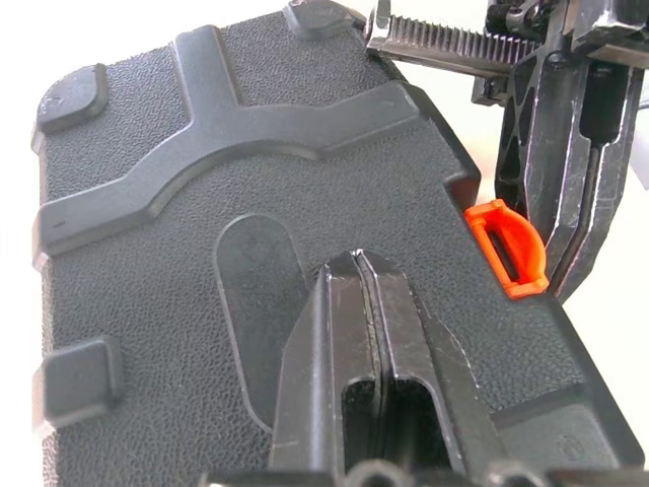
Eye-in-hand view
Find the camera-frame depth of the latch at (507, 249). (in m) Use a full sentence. Along the camera's viewing axis, the latch at (507, 249) is 0.107 m out.
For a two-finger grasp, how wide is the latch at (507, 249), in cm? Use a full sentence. The real-world width of the latch at (507, 249) is close to 1.4 cm.
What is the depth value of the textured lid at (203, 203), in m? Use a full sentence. Measured from the camera, the textured lid at (203, 203) is 0.116 m away.
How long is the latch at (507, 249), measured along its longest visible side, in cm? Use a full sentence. A ruler laid along the latch at (507, 249) would read about 2.8 cm.
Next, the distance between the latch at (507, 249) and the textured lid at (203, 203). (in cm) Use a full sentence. The distance of the latch at (507, 249) from the textured lid at (203, 203) is about 8.6 cm.
